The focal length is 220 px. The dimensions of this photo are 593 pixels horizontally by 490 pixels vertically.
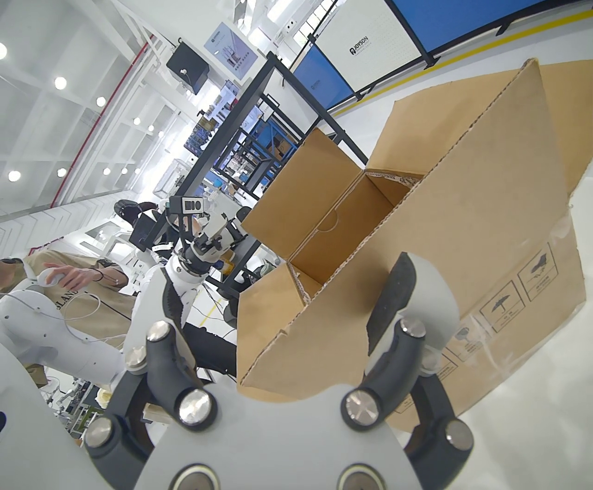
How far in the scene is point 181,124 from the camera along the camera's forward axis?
4.78 metres

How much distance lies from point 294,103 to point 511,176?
451.9 cm

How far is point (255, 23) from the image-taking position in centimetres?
391.5

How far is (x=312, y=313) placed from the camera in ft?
0.39

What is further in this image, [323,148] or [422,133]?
[323,148]

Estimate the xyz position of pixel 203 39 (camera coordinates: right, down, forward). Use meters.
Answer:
(-1.180, -3.017, 3.083)

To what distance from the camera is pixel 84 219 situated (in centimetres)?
451.7

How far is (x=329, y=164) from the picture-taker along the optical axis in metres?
0.40

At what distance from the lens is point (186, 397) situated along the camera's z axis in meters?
0.06

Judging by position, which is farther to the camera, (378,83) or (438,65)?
(378,83)

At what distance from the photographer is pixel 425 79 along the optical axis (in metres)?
2.18

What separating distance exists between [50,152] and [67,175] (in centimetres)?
64.4

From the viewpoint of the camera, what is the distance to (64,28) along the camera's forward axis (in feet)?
8.28

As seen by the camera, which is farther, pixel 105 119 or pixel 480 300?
pixel 105 119

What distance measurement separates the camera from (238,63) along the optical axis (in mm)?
3515

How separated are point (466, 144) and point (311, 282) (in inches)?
13.51

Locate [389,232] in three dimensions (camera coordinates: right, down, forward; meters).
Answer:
(0.051, -0.006, 0.108)

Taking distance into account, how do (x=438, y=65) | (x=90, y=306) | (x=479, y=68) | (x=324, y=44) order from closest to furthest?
(x=90, y=306), (x=479, y=68), (x=438, y=65), (x=324, y=44)

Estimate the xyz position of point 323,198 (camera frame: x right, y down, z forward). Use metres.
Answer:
(0.068, -0.084, 0.412)

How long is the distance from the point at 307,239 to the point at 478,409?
12.83 inches

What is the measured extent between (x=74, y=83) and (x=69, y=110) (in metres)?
0.47

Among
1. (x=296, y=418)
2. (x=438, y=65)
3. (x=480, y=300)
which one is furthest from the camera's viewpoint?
(x=438, y=65)

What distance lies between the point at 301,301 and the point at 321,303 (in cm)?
21.6
